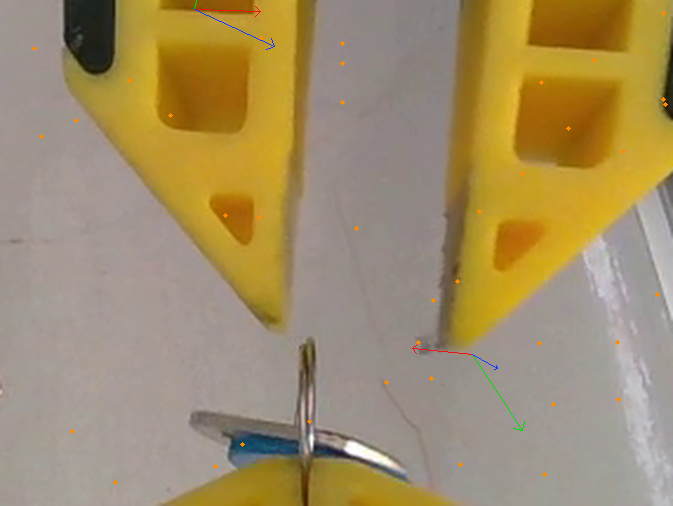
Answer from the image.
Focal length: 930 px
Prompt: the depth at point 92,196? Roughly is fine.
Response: 29 cm

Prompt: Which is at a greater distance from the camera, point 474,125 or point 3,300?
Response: point 3,300

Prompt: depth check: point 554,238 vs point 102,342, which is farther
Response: point 102,342

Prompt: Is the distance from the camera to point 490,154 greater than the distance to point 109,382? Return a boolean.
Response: false

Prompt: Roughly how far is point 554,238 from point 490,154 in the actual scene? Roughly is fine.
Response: 1 cm

